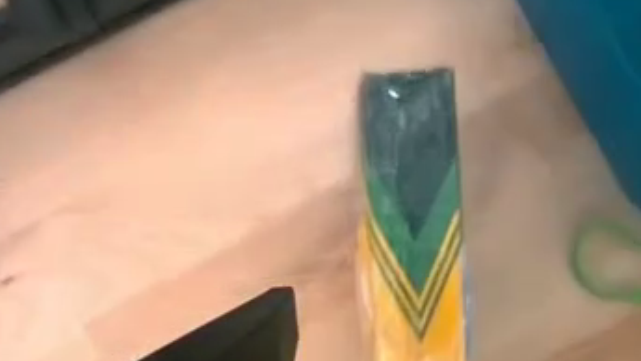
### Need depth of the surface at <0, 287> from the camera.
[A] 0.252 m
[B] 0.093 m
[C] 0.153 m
A

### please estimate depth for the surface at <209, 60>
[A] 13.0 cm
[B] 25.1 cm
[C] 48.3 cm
B

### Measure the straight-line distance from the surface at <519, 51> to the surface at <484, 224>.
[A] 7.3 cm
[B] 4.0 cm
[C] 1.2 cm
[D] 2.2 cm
A

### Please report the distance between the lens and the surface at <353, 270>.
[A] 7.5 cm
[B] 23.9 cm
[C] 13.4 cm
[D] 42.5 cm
B

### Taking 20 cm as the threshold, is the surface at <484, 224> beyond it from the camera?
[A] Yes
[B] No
A

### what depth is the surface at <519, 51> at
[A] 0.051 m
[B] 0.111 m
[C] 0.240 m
C

